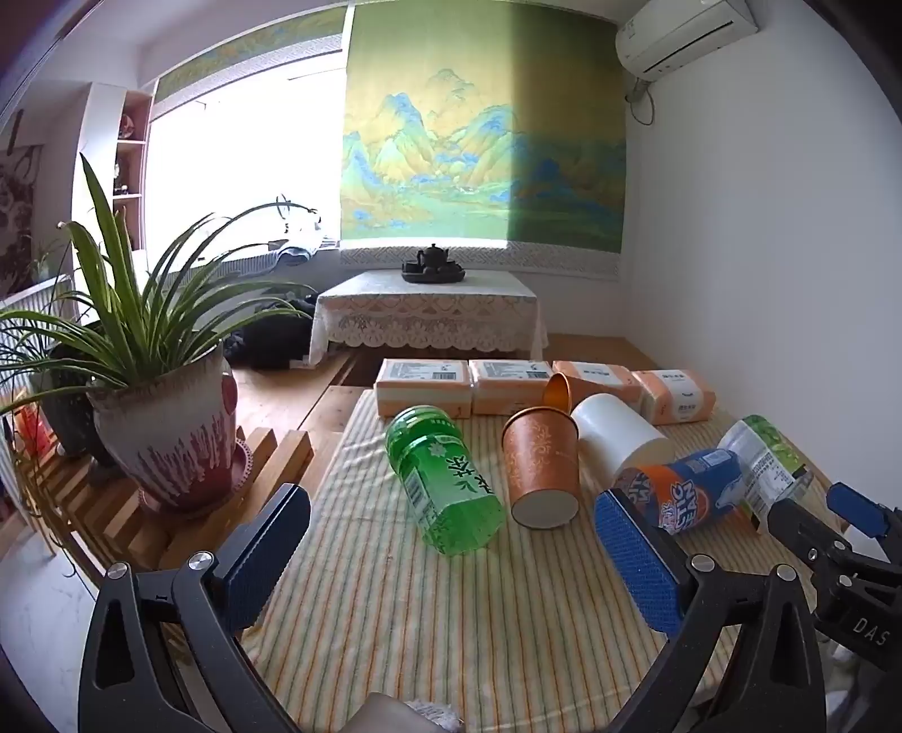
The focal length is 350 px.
If a divider were set up midway between the green tea bottle @ column 446, row 480 and the potted plant, which compartment would the potted plant end up in, from the camera's view: left or right? -> left
If a cursor that belongs on the potted plant sat on the white cup @ column 620, row 437 instead, which way would it be off, left or right? -> right
In standard image coordinates, where y grows downward, which of the potted plant or the teapot has the larger y value? -> the potted plant
Which side of the green tea bottle @ column 446, row 480 needs a block so the white cup @ column 620, row 437 can't slide sideways into it, left or right, from the camera's view? -> right
Which would a tape measure from the camera show a smaller reading for, the potted plant or the smaller orange cup @ column 558, row 392? -> the potted plant
